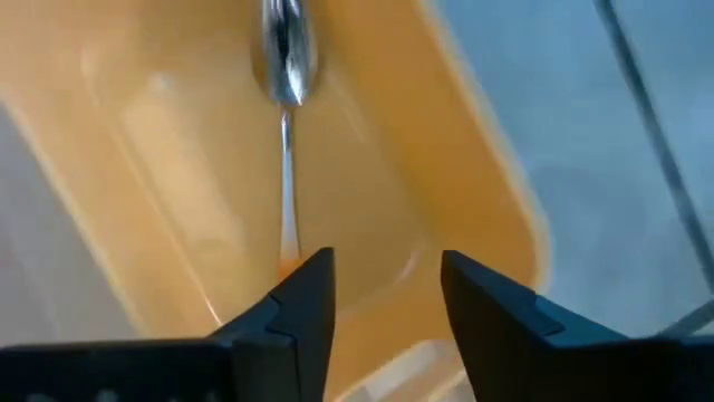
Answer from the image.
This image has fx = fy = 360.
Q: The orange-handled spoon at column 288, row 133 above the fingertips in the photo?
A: yes
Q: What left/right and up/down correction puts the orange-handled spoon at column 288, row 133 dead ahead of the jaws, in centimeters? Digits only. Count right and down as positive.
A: (-5.0, -2.3)
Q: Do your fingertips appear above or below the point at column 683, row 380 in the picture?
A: above
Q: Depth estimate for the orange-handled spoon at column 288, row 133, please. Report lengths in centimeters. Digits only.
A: 18.9
